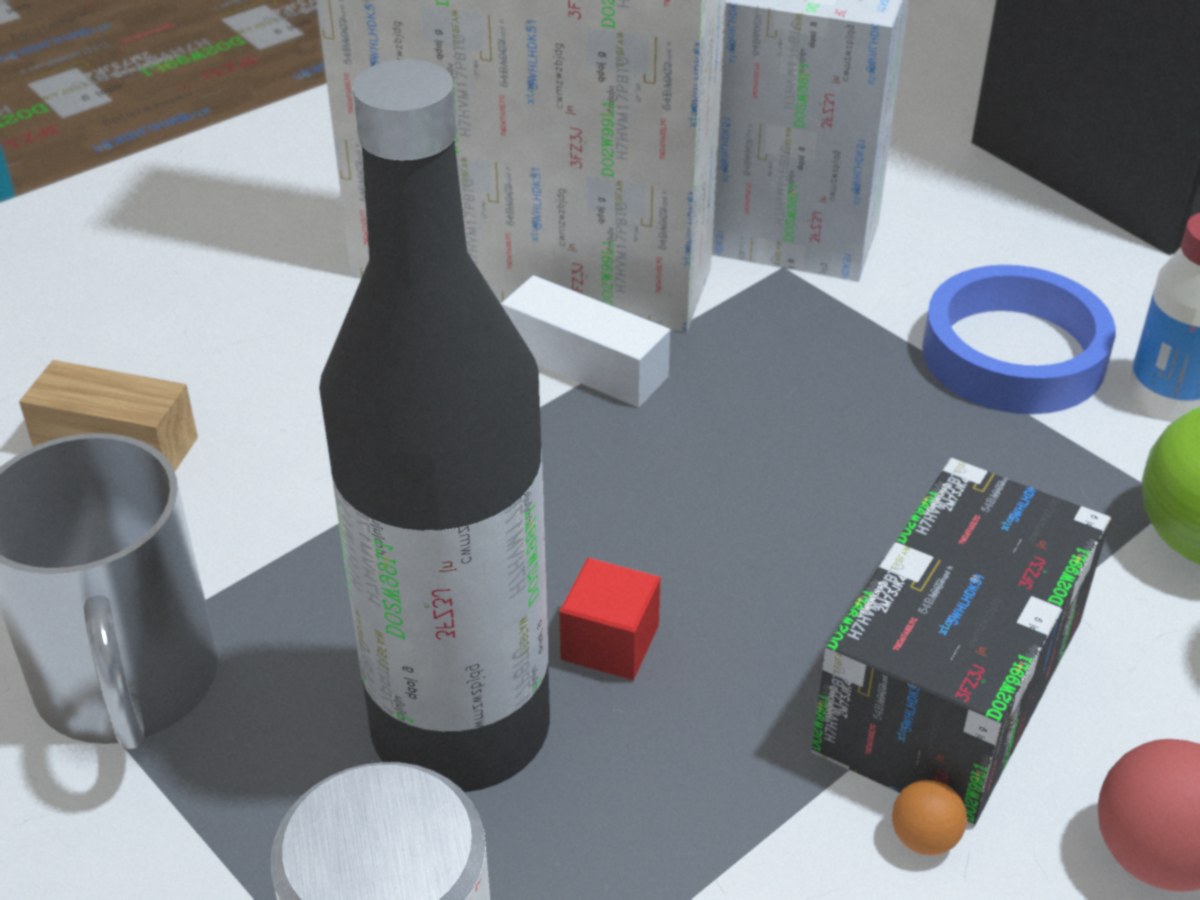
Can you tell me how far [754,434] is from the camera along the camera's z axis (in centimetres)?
83.3

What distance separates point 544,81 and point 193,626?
317 mm

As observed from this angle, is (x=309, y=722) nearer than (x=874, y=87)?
Yes

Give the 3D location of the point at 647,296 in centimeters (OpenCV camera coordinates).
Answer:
(2.5, -8.2, 88.4)

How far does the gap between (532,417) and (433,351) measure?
50 millimetres

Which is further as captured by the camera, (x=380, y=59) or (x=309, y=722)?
(x=380, y=59)

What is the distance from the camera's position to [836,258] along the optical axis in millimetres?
922

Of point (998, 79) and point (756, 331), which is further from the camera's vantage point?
point (998, 79)

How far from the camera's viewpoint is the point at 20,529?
68.3 centimetres

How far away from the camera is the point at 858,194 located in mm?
891

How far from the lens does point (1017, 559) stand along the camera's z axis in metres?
0.675

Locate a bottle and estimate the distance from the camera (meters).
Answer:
[436, 461], 0.549 meters

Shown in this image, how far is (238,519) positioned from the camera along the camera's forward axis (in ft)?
2.587

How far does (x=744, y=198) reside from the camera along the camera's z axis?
36.02 inches

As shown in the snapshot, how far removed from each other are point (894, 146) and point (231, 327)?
0.423 meters

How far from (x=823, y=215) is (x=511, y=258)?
0.564 feet

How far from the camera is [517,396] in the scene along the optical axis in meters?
0.558

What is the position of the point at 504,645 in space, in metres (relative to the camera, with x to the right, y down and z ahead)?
(-0.036, 0.073, 0.623)
